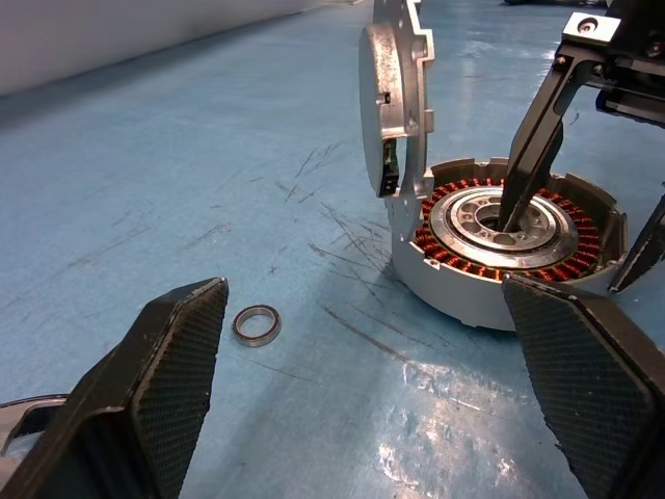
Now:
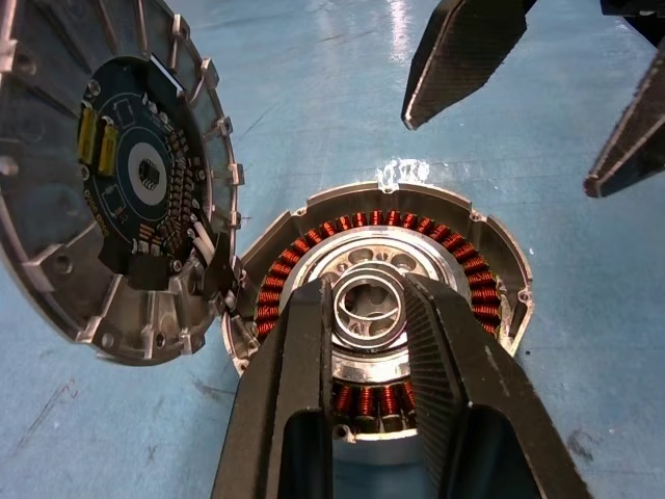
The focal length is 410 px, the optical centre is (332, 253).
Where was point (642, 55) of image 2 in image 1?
out of view
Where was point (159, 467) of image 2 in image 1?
[276, 277]
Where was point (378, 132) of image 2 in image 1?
[489, 143]
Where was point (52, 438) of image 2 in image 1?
[211, 246]
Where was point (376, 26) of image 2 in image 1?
[513, 76]
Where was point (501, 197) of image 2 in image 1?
hidden
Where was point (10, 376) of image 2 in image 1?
[190, 212]
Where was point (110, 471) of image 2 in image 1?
[244, 271]
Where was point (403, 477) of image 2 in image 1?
[440, 324]
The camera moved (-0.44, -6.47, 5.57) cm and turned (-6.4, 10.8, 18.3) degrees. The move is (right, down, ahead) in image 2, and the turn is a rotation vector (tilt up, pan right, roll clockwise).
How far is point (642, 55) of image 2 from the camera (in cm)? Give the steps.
Match in image 1: out of view, so can't triangulate
Estimated depth ≈ 25.1 cm
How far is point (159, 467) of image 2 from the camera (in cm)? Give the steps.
Match in image 1: (276, 277)
Lens distortion: small
Corrected for the turn = (276, 277) rotated by (6.4, -10.8, -18.3) degrees = (199, 262)
Shift in y = 262 - 467 = -205 px
Pixels from centre = 262 - 253 = 9 px
Depth = (focal length × move down - pixels from centre × move ahead) / shift = (410 × (-6.47) - 9 × 5.57) / (-205) = (-2652.7 - 50.13) / (-205) = -2702.83 / (-205) = 13.2 cm
